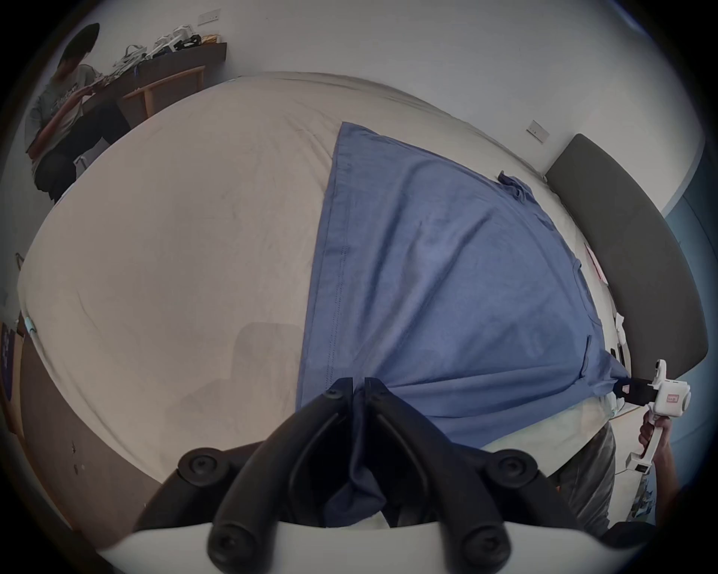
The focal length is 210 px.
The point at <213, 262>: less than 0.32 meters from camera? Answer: Yes
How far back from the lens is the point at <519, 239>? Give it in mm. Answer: 329 millimeters
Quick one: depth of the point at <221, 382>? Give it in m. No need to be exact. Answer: 0.12 meters
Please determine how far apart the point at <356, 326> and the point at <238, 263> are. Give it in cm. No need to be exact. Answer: 12 centimeters
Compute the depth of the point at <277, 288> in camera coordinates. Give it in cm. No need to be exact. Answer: 17 centimeters
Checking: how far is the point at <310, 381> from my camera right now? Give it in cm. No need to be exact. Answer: 14 centimeters
